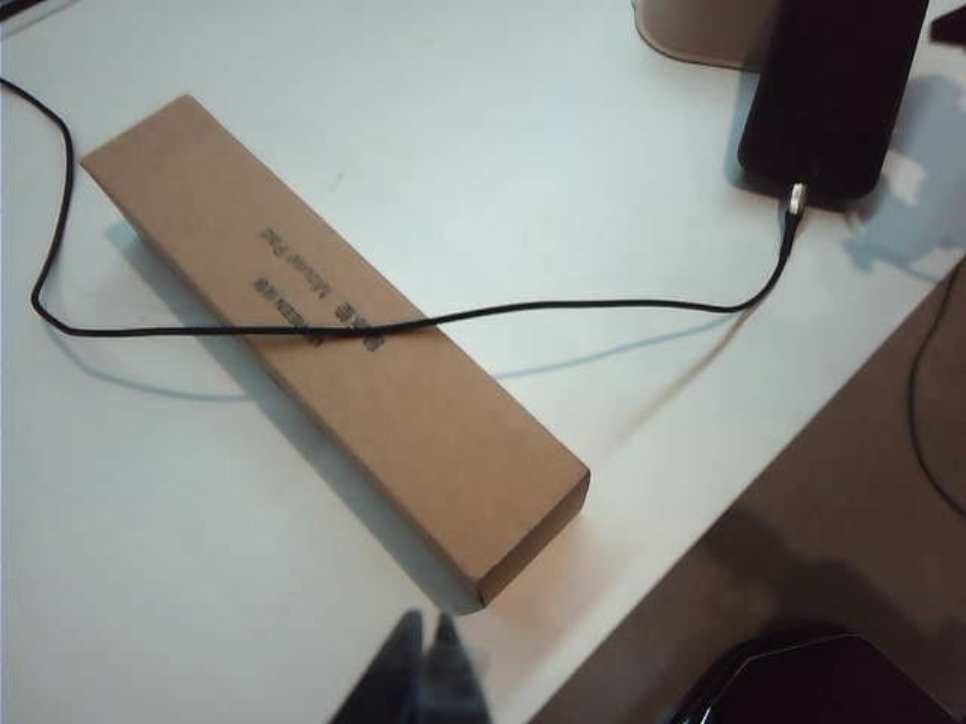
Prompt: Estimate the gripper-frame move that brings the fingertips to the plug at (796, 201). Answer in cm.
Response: Shift 17.9 centimetres right, 3.1 centimetres down and 33.1 centimetres forward.

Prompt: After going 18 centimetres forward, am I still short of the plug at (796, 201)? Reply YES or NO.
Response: YES

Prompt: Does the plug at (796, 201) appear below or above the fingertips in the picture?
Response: In the picture, the plug at (796, 201) is above the fingertips.

